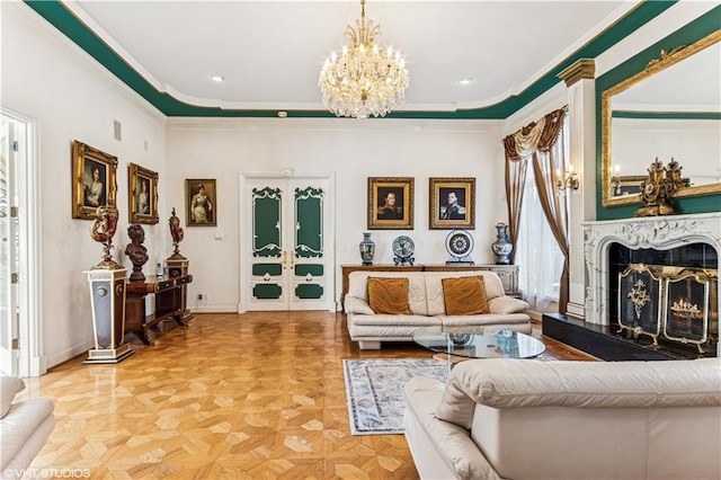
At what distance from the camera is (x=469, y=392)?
128cm

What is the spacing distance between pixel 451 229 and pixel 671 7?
13.2 feet

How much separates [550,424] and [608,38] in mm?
4216

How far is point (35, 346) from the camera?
142 inches

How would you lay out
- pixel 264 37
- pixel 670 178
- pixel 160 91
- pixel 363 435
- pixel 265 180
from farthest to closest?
pixel 265 180 → pixel 160 91 → pixel 264 37 → pixel 670 178 → pixel 363 435

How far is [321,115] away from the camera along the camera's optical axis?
6.43 metres

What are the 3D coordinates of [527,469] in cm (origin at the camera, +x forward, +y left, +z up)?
(128, -55, -75)

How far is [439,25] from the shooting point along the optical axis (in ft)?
12.6

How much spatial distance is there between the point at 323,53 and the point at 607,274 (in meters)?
3.95

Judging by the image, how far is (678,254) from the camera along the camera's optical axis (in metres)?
3.43

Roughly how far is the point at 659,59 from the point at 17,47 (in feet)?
18.8

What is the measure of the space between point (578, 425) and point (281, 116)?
6.17 meters

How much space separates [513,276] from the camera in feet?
20.4

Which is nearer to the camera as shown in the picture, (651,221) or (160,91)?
(651,221)

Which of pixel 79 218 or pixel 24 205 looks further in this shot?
pixel 79 218

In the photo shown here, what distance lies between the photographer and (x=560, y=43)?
4.22 metres

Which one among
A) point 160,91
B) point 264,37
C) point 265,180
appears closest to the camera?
point 264,37

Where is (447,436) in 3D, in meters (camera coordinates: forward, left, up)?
(1.41, -0.32, -0.71)

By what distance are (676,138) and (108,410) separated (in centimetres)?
518

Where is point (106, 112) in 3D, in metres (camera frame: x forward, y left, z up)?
(4.85, 3.15, 1.58)

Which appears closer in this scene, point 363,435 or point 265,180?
point 363,435

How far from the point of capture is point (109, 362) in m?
4.00

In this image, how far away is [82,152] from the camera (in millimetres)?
4262
